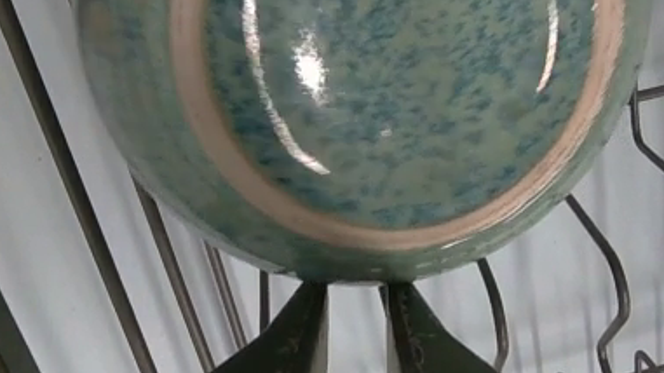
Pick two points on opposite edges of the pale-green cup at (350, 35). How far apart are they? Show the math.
Real span ≈ 9.4 cm
Opposite edges: (79, 35), (645, 35)
Span in the image = 645 - 79 = 566 px
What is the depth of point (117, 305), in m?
0.226
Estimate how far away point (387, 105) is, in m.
0.108
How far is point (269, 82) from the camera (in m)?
0.103
